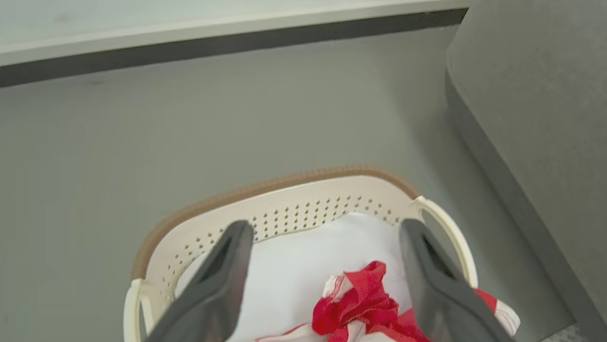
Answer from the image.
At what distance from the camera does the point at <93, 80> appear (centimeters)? I'd estimate 63 cm.
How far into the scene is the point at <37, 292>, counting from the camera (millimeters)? Approximately 442 mm.
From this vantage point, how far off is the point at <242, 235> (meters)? 0.10 m.
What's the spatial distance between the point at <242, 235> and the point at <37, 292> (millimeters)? Best guess: 481 mm.
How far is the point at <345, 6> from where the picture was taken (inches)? Somewhere near 27 in.
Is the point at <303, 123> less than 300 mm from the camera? no
